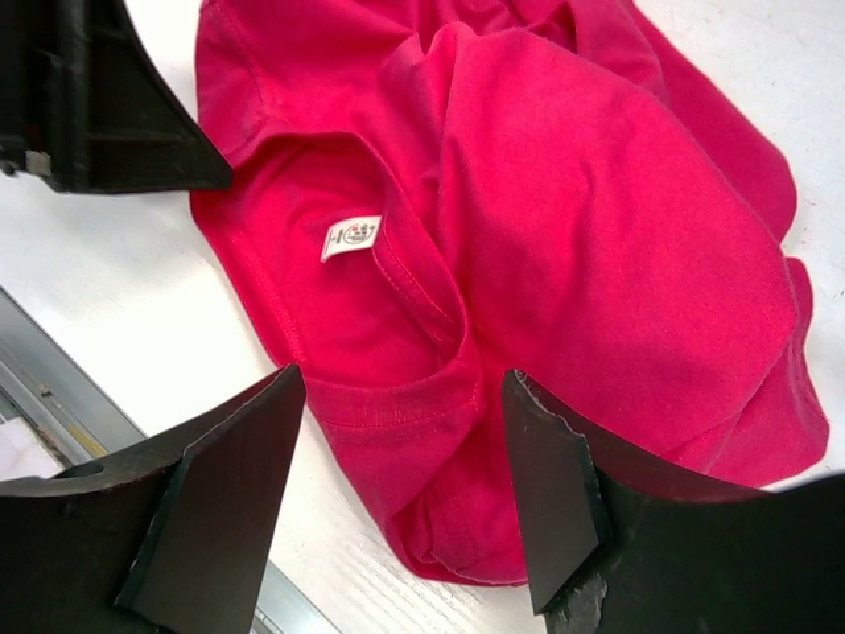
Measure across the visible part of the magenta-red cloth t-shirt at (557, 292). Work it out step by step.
Real size: about 27.4 cm
Edge pixels: (238, 292), (810, 292)
Size in pixels = 810 - 238 = 572 px
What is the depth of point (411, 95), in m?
0.24
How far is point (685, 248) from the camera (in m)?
0.18
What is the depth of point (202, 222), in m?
0.30
